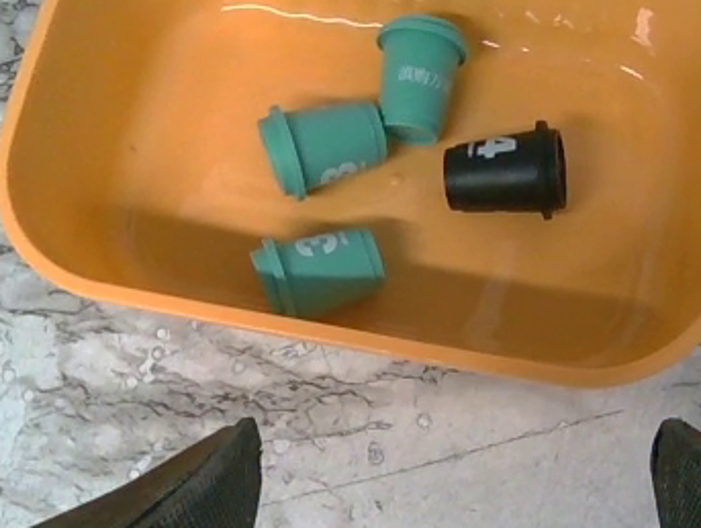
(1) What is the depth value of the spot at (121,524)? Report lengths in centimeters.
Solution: It's 9.8 cm away.
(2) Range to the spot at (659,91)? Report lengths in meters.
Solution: I'd say 0.318 m.
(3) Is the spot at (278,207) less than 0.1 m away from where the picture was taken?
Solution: No
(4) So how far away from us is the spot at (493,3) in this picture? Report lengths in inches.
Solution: It's 12.8 in away.
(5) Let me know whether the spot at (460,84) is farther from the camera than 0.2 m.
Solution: Yes
